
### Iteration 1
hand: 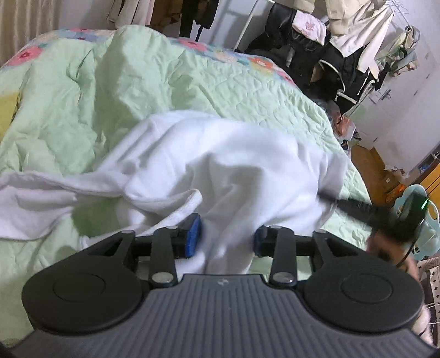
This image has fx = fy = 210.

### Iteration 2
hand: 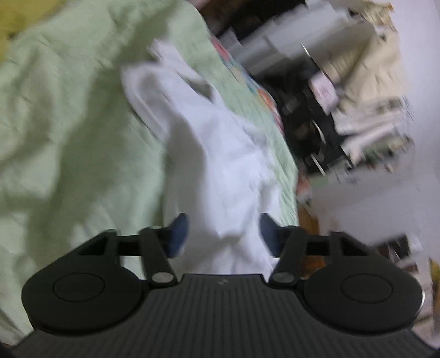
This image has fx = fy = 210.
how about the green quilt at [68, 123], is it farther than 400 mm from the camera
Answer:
no
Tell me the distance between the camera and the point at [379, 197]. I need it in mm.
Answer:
2737 mm
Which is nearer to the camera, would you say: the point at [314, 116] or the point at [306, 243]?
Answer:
the point at [306, 243]
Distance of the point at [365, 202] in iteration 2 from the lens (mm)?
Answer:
2888 mm
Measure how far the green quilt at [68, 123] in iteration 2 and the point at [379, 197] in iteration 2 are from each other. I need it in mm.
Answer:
3869 mm
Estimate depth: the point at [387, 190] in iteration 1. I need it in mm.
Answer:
2189 mm
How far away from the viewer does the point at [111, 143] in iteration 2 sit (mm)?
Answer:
252 mm
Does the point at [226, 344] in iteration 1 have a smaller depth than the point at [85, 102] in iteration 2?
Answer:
yes
